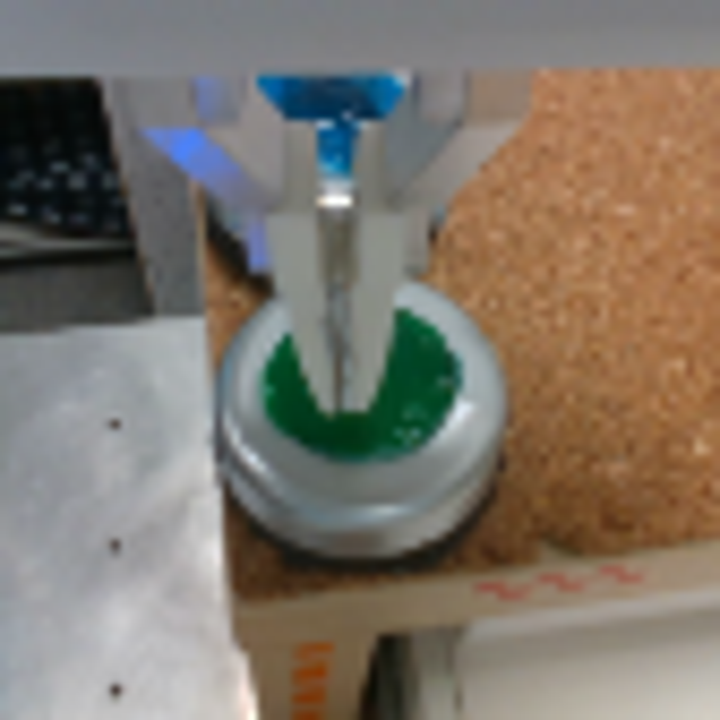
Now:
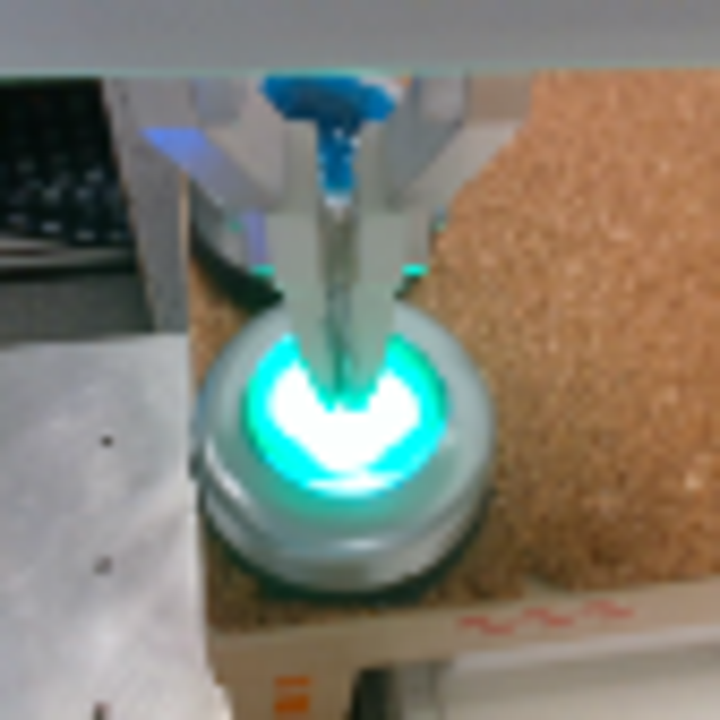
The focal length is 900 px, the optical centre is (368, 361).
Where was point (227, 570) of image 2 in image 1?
[251, 541]
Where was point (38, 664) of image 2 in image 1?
[53, 644]
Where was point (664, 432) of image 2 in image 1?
[671, 401]
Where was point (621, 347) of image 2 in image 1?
[628, 319]
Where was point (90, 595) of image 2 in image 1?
[102, 577]
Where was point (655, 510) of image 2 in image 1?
[663, 476]
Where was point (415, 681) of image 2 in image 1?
[430, 649]
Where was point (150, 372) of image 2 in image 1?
[155, 357]
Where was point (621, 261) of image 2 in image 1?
[626, 235]
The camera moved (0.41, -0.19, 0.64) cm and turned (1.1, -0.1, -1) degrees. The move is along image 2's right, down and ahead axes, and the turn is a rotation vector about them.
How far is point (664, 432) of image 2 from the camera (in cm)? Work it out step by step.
Match in image 1: (671, 401)
Lens distortion: small
With the camera's turn undone = (671, 401) rotated by (-1.1, 0.1, 1) degrees = (672, 424)
Parallax in x = 672 − 664 = 8 px, too small to triangulate
Estimated depth ≈ 24.3 cm
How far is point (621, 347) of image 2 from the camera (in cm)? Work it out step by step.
Match in image 1: (628, 319)
Lens distortion: small
With the camera's turn undone = (628, 319) rotated by (-1.1, 0.1, 1) degrees = (630, 341)
Parallax in x = 630 − 621 = 9 px, too small to triangulate
Estimated depth ≈ 25.7 cm
